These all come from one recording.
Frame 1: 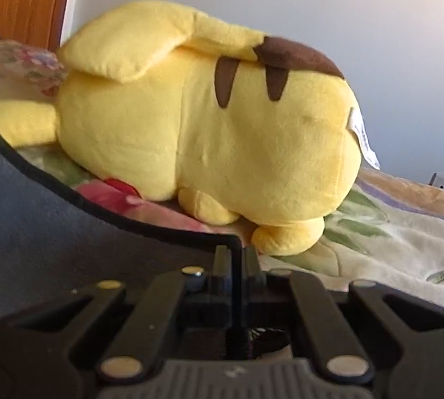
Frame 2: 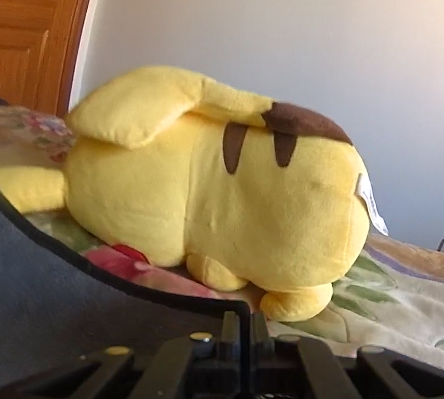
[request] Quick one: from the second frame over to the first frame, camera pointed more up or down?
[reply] Down
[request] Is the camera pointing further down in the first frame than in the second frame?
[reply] Yes
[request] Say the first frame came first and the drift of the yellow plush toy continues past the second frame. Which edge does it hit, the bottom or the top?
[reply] The bottom
